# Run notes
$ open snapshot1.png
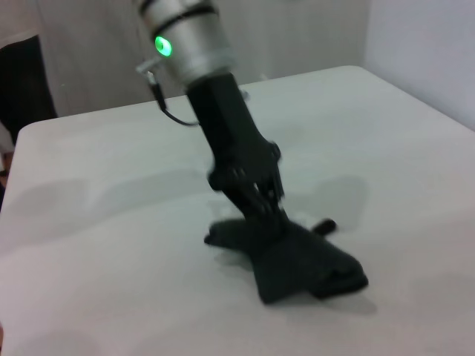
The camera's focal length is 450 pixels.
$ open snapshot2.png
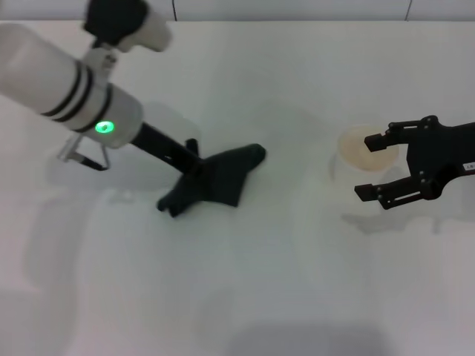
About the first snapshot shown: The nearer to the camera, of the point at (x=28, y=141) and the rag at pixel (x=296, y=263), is the rag at pixel (x=296, y=263).
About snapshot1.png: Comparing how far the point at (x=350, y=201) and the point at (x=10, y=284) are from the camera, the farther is the point at (x=350, y=201).
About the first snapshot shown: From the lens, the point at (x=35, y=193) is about 20.8 in away.
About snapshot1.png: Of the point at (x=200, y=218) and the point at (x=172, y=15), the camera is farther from the point at (x=200, y=218).
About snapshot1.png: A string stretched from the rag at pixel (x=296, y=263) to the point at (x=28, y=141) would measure 18.0 in.
